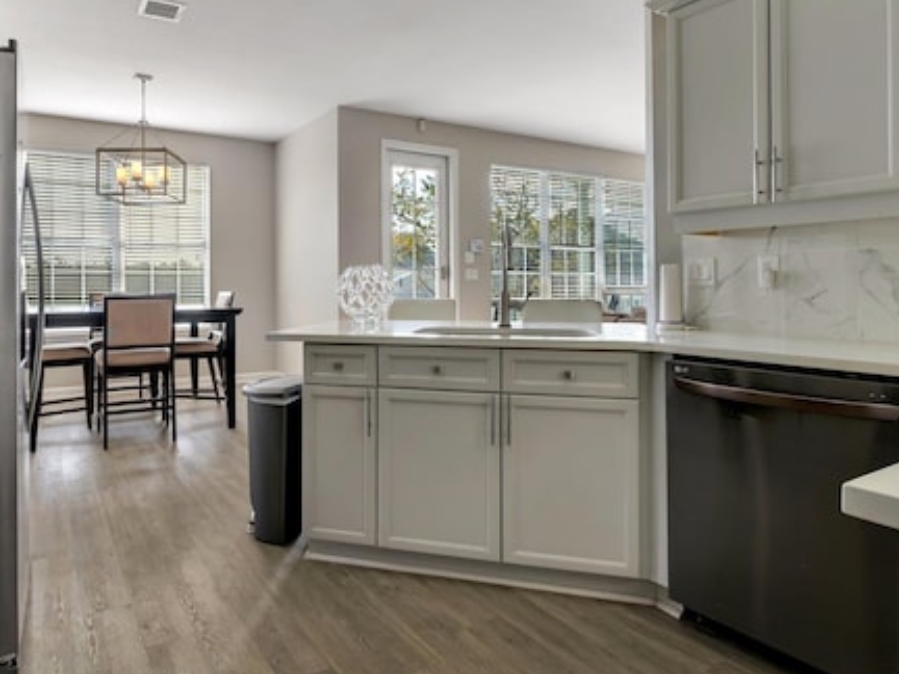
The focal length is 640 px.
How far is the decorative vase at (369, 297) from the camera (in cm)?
302.7
